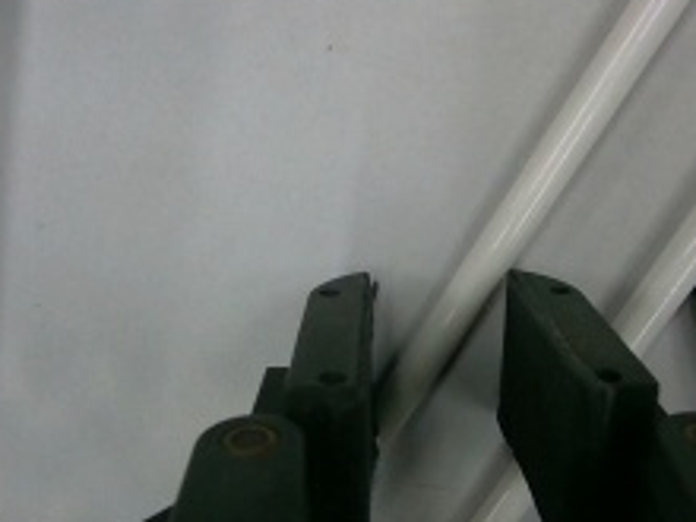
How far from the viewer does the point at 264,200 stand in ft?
0.359

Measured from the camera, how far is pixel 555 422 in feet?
0.241

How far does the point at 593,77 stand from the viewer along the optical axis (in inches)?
4.04

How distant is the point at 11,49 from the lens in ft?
0.366

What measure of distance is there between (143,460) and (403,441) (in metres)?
0.044

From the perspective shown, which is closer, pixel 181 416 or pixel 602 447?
pixel 602 447

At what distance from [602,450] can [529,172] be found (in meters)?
0.051

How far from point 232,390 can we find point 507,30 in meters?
0.071

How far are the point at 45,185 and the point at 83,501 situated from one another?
53 mm

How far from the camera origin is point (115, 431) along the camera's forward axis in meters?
0.115

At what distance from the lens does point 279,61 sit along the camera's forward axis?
10.7 centimetres

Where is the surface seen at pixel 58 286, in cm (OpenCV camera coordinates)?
(-4.7, 0.4, 11.4)

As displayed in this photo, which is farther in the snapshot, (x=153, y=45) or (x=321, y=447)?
(x=153, y=45)

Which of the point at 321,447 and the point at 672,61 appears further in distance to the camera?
the point at 672,61

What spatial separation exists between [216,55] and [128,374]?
5.3 centimetres

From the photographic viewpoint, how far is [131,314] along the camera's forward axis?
11.3cm

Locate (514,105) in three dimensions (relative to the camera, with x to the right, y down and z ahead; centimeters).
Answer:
(2.5, -2.4, 10.4)

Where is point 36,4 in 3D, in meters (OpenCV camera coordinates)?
(-0.049, -0.040, 0.111)

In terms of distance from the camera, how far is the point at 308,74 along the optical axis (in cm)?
10.7

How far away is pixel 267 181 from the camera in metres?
0.109
